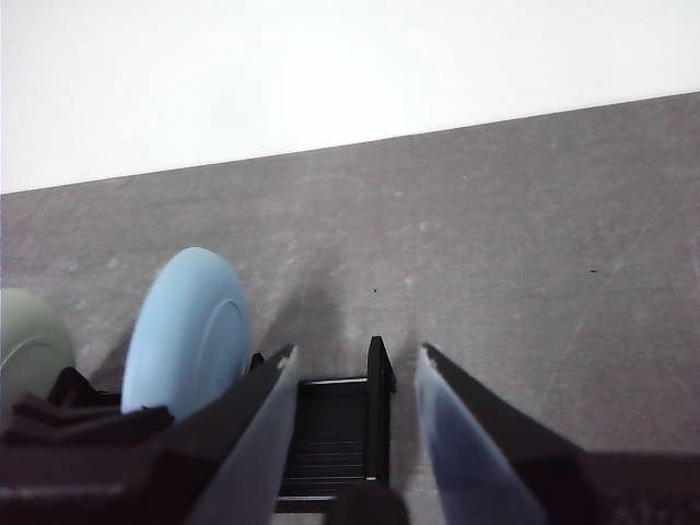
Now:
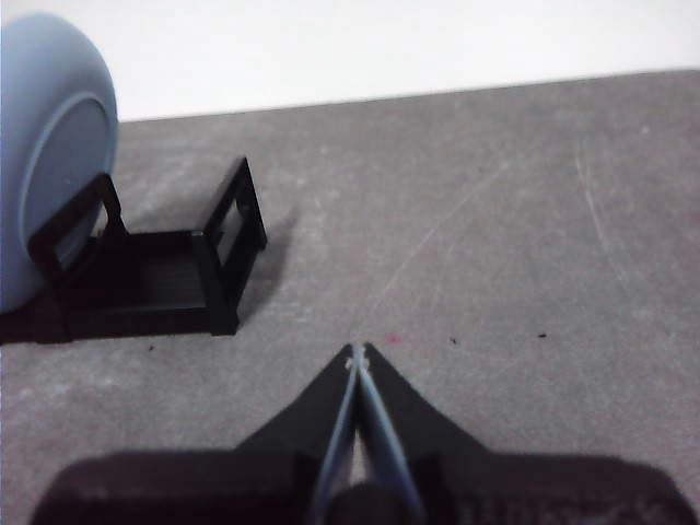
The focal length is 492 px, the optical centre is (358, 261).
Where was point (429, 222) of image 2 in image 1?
[549, 360]
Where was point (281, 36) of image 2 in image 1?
[362, 75]
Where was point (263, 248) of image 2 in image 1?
[394, 392]
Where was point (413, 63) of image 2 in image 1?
[505, 88]
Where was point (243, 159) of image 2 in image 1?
[378, 339]
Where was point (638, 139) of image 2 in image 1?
out of view
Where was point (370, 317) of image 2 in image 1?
hidden
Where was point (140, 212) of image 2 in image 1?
[268, 325]
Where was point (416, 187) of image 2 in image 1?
[529, 299]
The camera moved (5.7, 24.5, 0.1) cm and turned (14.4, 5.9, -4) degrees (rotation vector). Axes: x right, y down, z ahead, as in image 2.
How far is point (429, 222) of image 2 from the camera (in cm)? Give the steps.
Match in image 1: (549, 360)
Lens distortion: small
Without the rotation = (549, 360) rotated by (-14.4, -5.9, 4) degrees = (495, 505)
Disparity in y = 505 − 222 = 283 px
Pixels from centre = 505 − 261 = 244 px
Depth = (focal length × move down − pixels from centre × move ahead) / disparity = (492 × 24.5 − 244 × 0.1) / 283 = (12054 − 24.4) / 283 = 12029.6 / 283 = 42.5 cm
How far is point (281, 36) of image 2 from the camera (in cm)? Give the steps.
Match in image 1: (362, 75)
Lens distortion: small
Without the rotation = (362, 75) rotated by (-14.4, -5.9, 4) degrees = (320, 205)
Disparity in y = 205 − 36 = 169 px
Pixels from centre = 205 − 261 = -56 px
Depth = (focal length × move down − pixels from centre × move ahead) / disparity = (492 × 24.5 − (-56) × 0.1) / 169 = (12054 − (-5.6)) / 169 = 12059.6 / 169 = 71.4 cm
